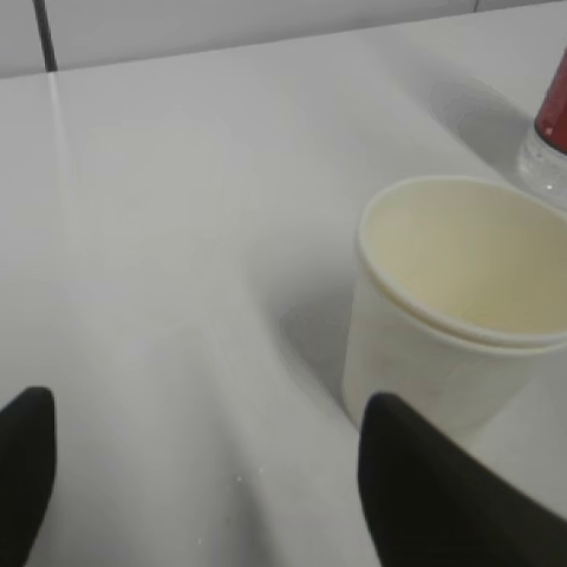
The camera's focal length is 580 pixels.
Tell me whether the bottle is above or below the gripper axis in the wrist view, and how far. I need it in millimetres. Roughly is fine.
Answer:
Just 15 mm up.
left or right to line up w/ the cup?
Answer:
Right, judging by the image.
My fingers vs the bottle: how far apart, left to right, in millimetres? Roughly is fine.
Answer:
My estimate is 182 mm to the right.
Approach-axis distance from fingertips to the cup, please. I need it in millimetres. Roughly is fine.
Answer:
44 mm more.
